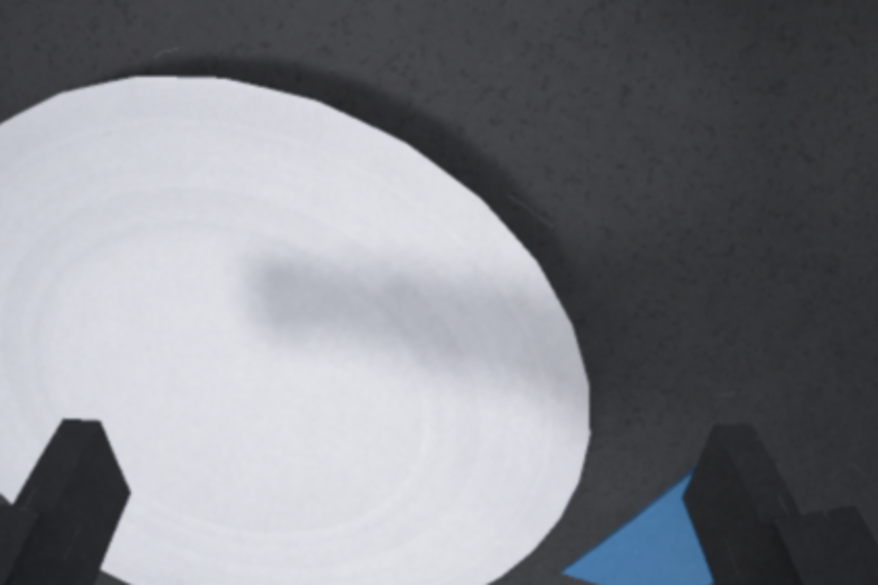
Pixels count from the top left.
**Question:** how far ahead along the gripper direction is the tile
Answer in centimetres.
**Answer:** 7.5

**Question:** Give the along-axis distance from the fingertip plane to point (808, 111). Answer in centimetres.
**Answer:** 7.0

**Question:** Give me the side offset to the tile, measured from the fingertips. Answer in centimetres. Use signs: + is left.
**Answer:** -11.3

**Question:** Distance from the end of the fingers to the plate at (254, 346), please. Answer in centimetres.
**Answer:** 9.3

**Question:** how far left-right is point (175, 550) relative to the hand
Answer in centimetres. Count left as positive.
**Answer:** 10.4

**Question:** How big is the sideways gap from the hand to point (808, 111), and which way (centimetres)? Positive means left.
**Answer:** -10.9

